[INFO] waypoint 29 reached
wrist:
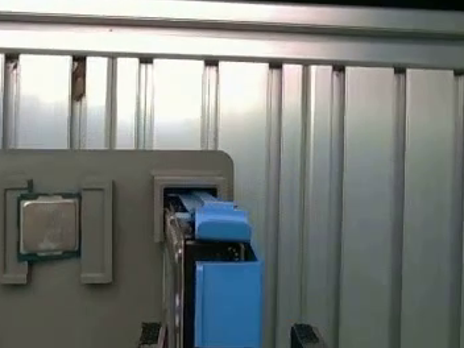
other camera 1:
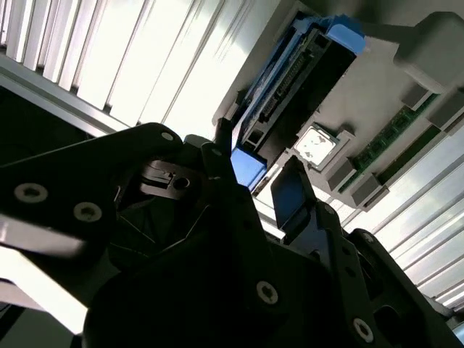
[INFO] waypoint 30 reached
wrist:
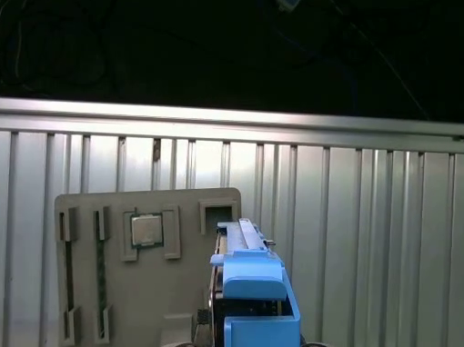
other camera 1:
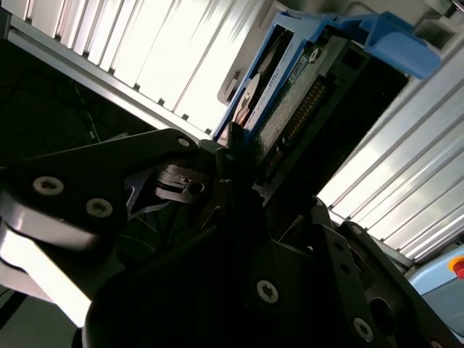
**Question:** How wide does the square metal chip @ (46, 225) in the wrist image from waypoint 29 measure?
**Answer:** 0.032 metres.

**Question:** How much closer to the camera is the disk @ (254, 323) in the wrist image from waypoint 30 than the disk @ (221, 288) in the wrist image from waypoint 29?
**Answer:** 0.051 metres.

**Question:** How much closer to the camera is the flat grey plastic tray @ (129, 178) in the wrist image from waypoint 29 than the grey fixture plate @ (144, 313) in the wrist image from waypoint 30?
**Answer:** 0.095 metres.

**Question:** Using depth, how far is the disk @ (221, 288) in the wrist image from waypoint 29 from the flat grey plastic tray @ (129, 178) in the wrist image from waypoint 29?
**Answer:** 0.159 metres.

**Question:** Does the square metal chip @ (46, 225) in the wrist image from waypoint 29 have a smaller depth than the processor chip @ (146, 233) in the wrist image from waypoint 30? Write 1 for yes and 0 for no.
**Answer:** 1

